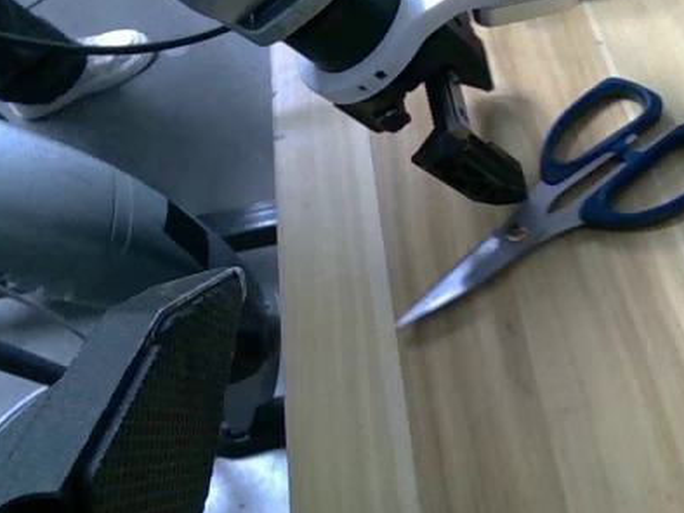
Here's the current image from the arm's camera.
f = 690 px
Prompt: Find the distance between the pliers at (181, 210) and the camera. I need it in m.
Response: I don't see the pliers anywhere in the frame.

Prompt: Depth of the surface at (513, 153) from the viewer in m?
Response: 0.348 metres

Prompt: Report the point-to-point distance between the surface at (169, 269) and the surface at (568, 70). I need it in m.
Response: 0.324 metres

